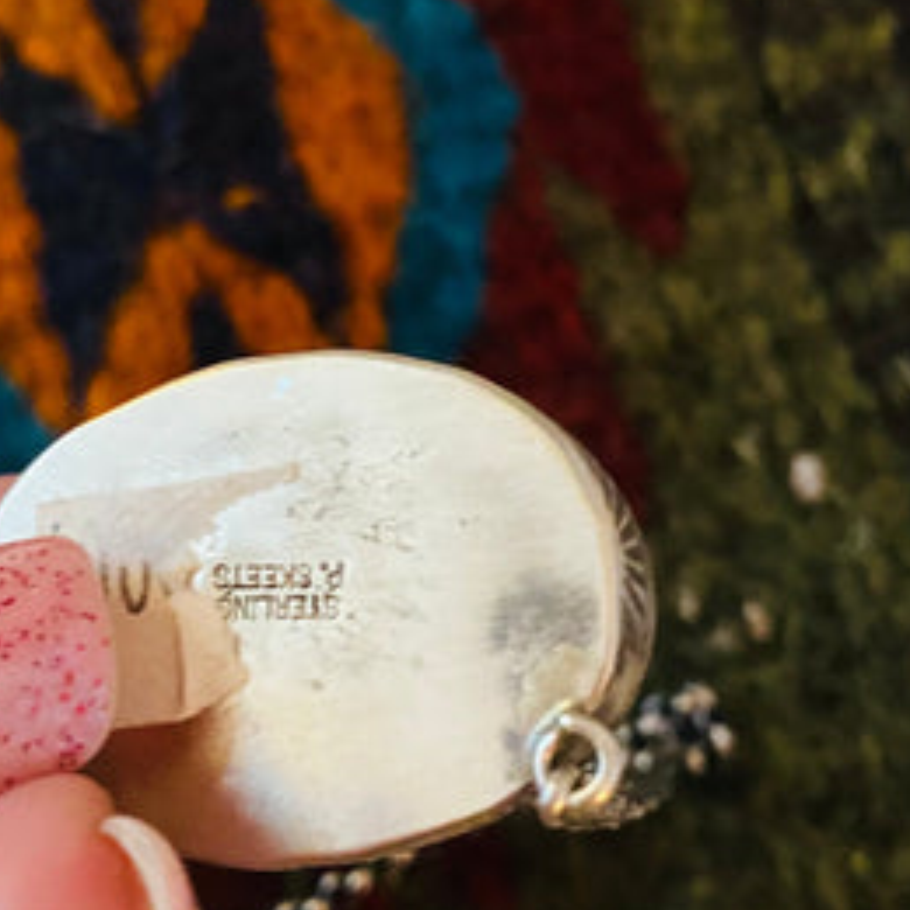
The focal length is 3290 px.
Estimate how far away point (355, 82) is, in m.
0.188
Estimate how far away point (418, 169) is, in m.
0.188
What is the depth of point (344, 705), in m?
0.160
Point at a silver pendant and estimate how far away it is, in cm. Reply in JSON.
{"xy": [351, 607], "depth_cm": 16.1}
